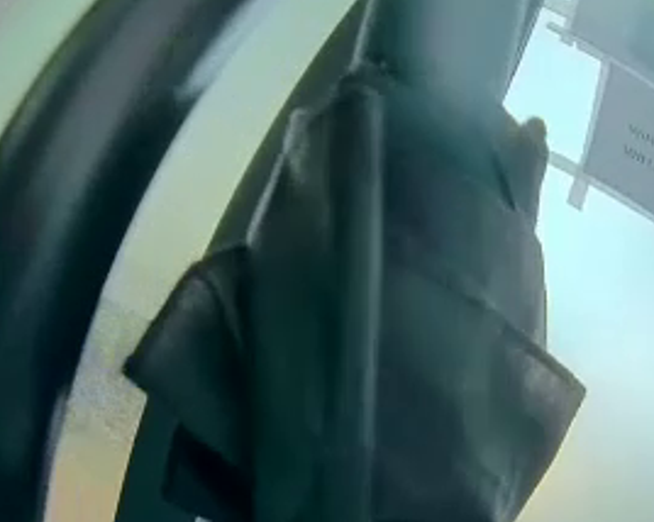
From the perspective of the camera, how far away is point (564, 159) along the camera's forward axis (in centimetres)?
37.4

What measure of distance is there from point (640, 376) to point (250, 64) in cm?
56.7

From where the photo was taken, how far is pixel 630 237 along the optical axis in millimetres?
343

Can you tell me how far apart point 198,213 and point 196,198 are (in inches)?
0.68

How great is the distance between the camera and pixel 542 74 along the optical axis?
408mm

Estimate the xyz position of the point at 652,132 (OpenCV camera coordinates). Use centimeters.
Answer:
(39.9, -19.5, 37.5)

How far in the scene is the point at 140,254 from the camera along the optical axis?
15.87 inches

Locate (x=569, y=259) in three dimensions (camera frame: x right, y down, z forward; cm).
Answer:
(25.2, -1.3, 34.3)

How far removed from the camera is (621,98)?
392 millimetres

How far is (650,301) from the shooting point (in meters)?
0.322

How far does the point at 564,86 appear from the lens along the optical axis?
402 millimetres

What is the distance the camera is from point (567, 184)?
1.199ft

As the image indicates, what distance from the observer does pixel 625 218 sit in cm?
34.9

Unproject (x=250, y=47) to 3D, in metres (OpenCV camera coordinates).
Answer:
(-0.095, -0.257, 0.442)
